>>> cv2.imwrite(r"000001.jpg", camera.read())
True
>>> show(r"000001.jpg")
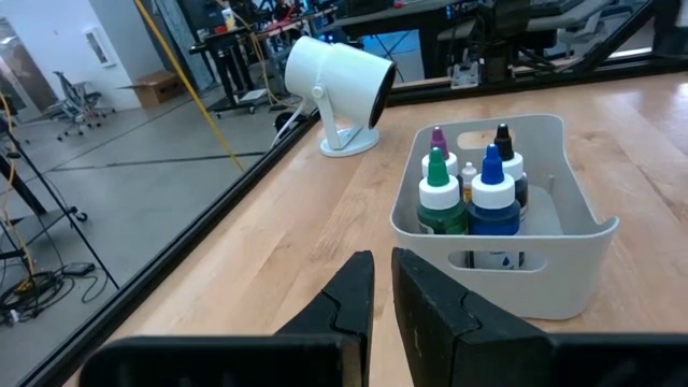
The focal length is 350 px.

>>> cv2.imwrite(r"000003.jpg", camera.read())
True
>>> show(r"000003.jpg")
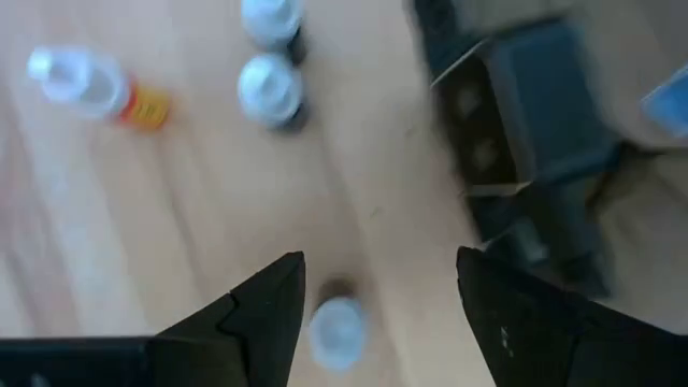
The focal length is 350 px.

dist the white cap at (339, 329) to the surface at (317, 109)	8 cm
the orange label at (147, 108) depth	12 cm
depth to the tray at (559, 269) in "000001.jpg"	22 cm
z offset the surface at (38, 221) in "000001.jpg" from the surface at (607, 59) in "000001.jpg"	192 cm
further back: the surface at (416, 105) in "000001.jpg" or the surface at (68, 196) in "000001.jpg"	the surface at (68, 196) in "000001.jpg"
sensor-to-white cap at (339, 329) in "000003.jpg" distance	10 cm
